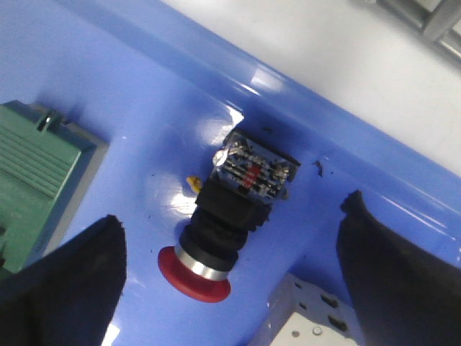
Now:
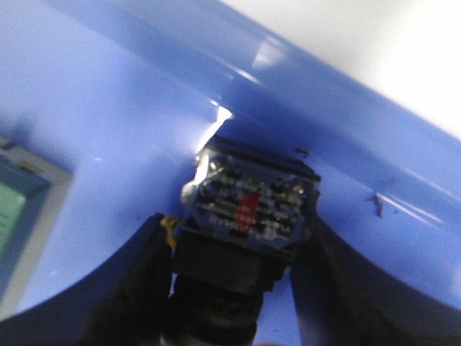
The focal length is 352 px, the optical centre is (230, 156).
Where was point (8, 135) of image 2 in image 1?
[64, 117]
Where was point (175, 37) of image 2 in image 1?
[180, 50]
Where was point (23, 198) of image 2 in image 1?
[79, 152]
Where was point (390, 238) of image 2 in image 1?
[329, 191]
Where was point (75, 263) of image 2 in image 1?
[107, 209]
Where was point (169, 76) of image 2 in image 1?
[176, 76]
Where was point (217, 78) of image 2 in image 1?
[208, 77]
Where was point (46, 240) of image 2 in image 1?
[87, 191]
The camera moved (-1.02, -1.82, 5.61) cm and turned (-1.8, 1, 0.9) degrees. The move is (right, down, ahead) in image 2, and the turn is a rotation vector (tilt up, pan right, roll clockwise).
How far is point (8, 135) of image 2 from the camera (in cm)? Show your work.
Same point in image 1: (64, 117)
Lens distortion: small
With the camera's turn undone = (64, 117) rotated by (1.8, -1, -0.9) degrees = (55, 108)
Shift in x = 55 − 8 = 47 px
Pixels from centre = 55 − 230 = -175 px
Depth = (focal length × move right − pixels from centre × move ahead) / shift = (352 × (-1.02) − (-175) × 5.61) / 47 = (-359.04 − (-981.75)) / 47 = 622.71 / 47 = 13.2 cm
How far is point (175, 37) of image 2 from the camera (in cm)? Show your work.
Same point in image 1: (180, 50)
Lens distortion: small
With the camera's turn undone = (180, 50) rotated by (1.8, -1, -0.9) degrees = (171, 38)
Shift in x = 171 − 175 = -4 px, too small to triangulate
Estimated depth ≈ 10.5 cm
